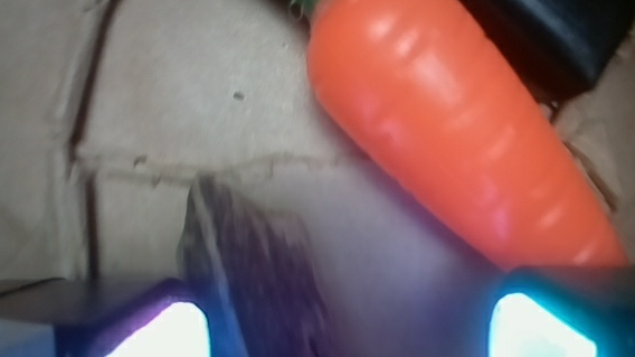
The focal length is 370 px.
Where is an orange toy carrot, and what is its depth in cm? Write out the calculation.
Pixel: (407, 71)
Edges: (345, 130), (477, 25)
Apparent size = sqrt((477 - 345)^2 + (130 - 25)^2) = 169 px
Real size ≈ 2.9 cm
Distance = focal length * real size / apparent size = 370 * 2.9 / 169 = 6.3 cm
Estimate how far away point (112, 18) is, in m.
0.076
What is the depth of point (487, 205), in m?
0.062
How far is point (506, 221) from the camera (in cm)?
6.2
